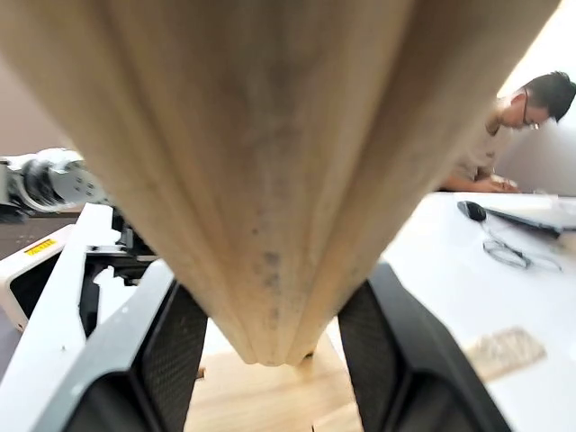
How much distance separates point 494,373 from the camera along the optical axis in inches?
15.41

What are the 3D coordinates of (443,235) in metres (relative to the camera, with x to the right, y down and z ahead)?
(0.408, 0.008, 0.685)

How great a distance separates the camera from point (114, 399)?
0.053 m

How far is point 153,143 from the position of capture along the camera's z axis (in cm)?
4.7

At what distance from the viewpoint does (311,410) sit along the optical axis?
0.955 feet

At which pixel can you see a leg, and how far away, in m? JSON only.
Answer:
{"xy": [271, 179], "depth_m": 0.050}

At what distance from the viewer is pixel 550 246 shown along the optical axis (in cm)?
72.8

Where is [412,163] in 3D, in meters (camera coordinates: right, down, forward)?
(0.024, -0.012, 0.049)

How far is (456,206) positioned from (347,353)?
36.64 inches

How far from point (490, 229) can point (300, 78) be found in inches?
36.03

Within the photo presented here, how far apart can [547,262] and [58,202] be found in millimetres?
971

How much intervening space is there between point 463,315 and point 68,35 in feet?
1.906

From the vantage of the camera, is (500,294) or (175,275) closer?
(175,275)

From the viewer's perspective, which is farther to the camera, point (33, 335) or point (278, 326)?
point (33, 335)

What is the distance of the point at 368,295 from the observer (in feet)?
0.214

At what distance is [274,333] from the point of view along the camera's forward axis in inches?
3.37

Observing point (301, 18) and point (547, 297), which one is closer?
point (301, 18)

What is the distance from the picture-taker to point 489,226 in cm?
76.1
